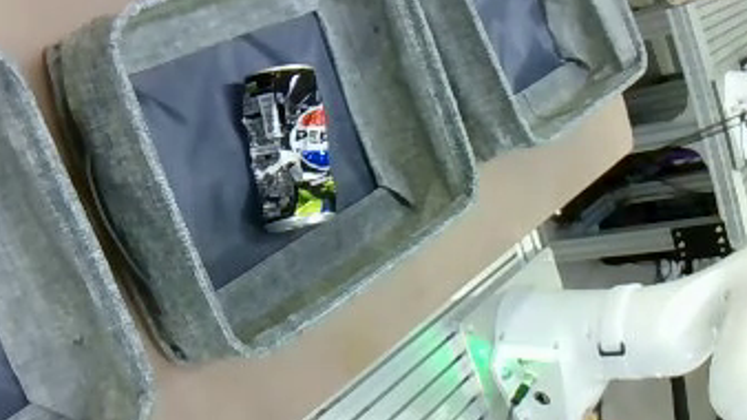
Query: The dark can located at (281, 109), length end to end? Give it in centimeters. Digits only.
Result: 11.1
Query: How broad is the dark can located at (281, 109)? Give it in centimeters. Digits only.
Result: 5.6
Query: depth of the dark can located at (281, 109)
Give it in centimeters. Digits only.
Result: 53.6
